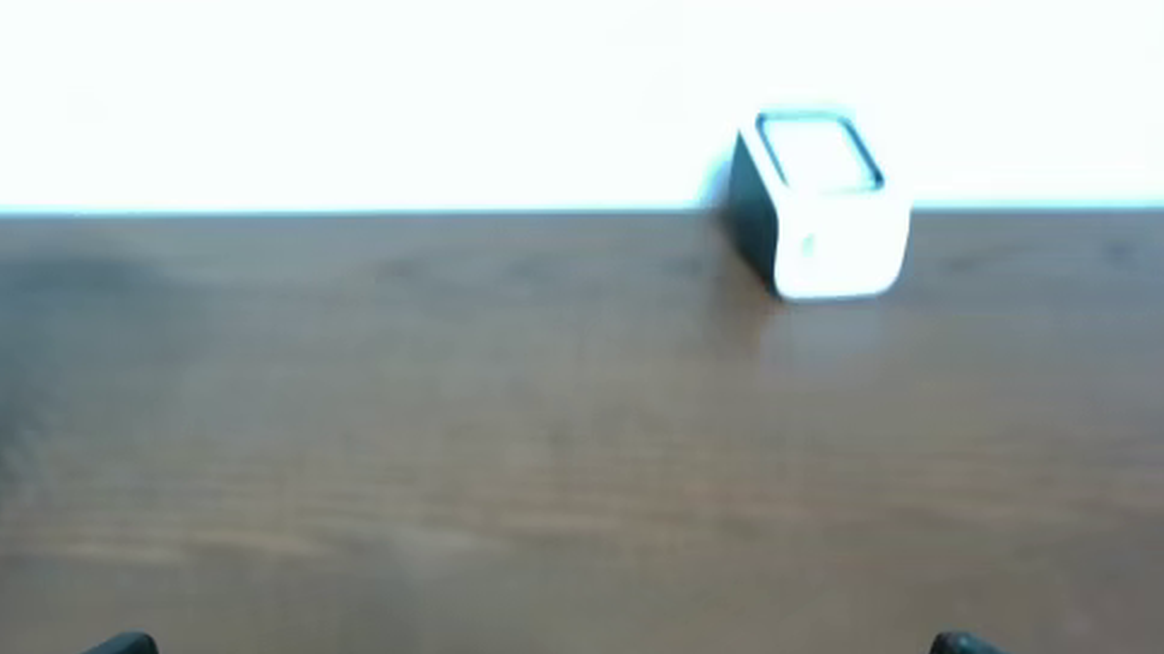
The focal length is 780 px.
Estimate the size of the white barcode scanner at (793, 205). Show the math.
Actual size ~ 12.2 cm
Endpoints: (727, 205), (907, 205)
Size in pixels = 907 - 727 = 180 px
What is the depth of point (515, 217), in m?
0.598
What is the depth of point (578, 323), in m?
0.477
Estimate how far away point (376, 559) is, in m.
0.322
